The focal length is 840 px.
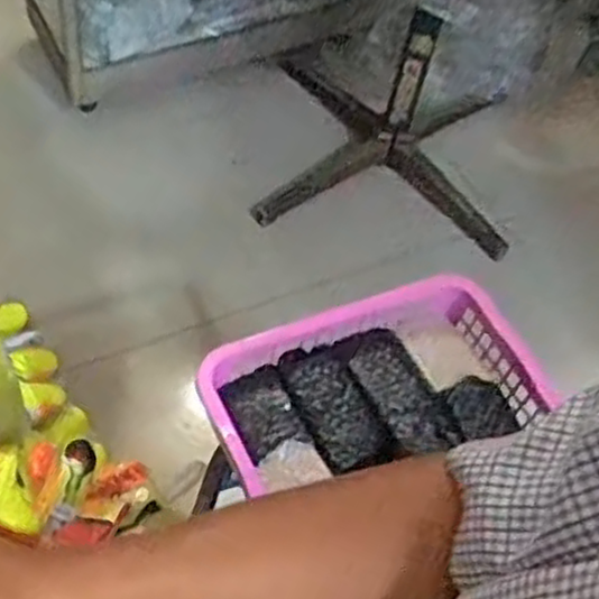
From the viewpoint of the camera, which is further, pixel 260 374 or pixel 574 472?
pixel 260 374

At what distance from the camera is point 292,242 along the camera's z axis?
2.018m

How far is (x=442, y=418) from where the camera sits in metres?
1.104

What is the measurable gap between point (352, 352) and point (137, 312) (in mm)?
819

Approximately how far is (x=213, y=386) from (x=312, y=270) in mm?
949

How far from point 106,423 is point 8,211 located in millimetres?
719

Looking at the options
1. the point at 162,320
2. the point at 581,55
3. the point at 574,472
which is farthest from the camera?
the point at 581,55

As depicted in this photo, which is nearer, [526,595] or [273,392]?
[526,595]

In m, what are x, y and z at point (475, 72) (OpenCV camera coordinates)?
(0.423, -0.552, 2.344)

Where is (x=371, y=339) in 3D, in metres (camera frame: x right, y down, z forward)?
(0.095, 0.057, 1.179)

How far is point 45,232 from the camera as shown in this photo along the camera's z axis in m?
2.312

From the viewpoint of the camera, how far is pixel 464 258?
7.011 ft

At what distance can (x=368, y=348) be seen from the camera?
1168 millimetres

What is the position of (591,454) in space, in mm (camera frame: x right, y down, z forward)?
(115, 63, 352)

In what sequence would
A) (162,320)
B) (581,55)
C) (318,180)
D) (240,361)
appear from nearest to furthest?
(240,361), (162,320), (318,180), (581,55)

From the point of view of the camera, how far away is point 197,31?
7.588 feet

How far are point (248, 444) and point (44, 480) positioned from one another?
44.1 cm

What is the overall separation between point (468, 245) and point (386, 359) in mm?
1039

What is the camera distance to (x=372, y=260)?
2075 mm

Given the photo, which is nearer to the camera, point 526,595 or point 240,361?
point 526,595

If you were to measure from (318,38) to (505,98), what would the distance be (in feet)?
1.674

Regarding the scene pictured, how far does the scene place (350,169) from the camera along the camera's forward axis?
84.13 inches

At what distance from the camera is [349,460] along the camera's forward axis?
1074mm
